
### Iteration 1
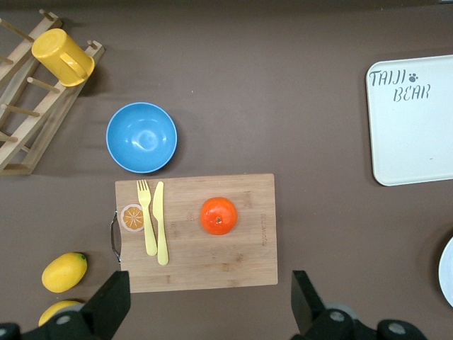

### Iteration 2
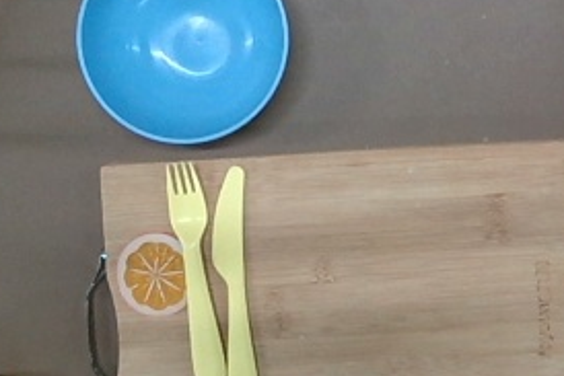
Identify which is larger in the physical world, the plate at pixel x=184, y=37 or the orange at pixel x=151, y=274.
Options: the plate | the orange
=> the plate
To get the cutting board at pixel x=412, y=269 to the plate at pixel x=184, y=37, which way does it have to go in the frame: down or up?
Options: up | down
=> up
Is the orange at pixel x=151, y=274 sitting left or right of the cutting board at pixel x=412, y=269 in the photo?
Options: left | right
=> left
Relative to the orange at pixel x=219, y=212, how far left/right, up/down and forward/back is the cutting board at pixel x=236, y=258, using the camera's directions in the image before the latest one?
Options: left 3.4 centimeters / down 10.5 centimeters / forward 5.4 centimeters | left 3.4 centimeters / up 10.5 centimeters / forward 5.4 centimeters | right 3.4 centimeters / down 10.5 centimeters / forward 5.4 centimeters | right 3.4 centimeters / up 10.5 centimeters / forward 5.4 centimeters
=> right 3.4 centimeters / down 10.5 centimeters / forward 5.4 centimeters
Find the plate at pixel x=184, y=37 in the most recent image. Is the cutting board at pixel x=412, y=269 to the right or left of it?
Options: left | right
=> right
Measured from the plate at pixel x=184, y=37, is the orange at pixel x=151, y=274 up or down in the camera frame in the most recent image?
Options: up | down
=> down
